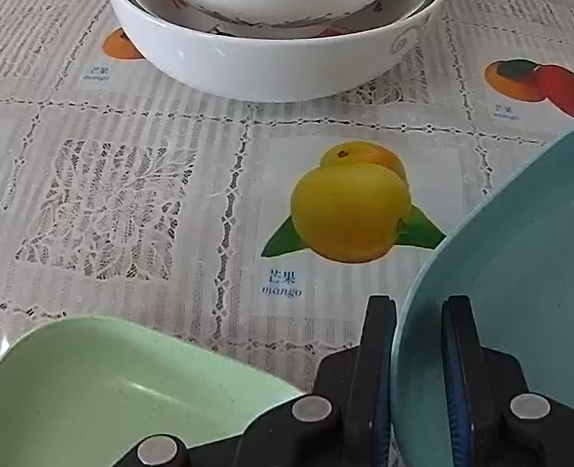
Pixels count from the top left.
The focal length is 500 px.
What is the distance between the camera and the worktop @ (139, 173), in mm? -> 243 millimetres.
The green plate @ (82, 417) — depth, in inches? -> 6.9 inches.
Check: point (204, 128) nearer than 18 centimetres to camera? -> No.
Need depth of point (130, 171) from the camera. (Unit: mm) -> 244 millimetres.
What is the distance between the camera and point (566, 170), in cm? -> 13.1 centimetres.
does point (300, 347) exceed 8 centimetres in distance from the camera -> Yes.
